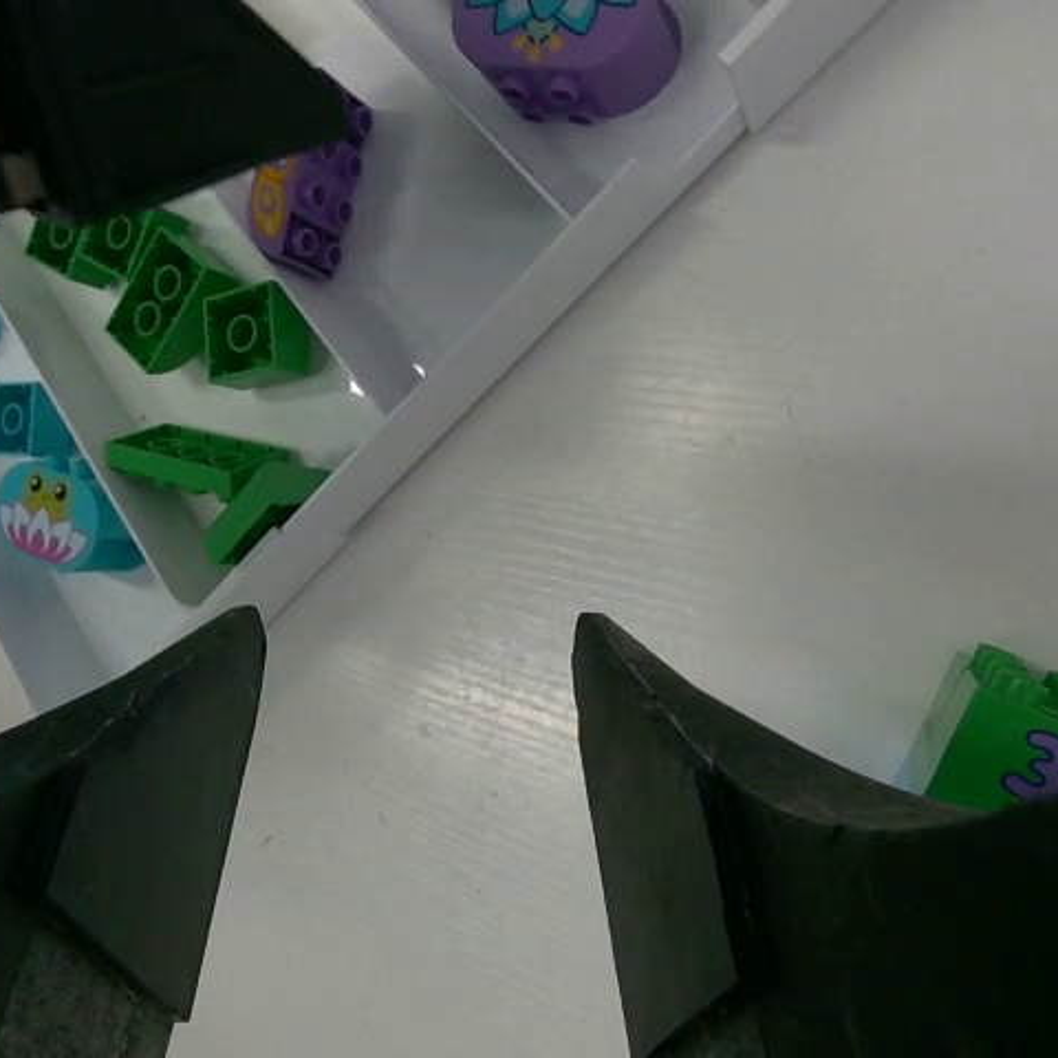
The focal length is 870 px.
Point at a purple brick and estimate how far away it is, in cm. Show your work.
Pixel: (576, 60)
Opposite edges: (472, 62), (677, 62)
Size in pixels = 677 - 472 = 205 px
Actual size: about 6.0 cm
Depth = focal length * actual size / size in pixels = 870 * 6.0 / 205 = 25.5 cm
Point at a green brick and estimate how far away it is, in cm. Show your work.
Pixel: (283, 486)
Opposite edges: (210, 556), (300, 466)
Size in pixels = sqrt((300 - 210)^2 + (556 - 466)^2) = 127 px
Actual size: about 4.3 cm
Depth = focal length * actual size / size in pixels = 870 * 4.3 / 127 = 29.5 cm
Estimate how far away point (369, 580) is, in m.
0.312
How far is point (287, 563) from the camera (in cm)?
29.7
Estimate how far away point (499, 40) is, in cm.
25.2
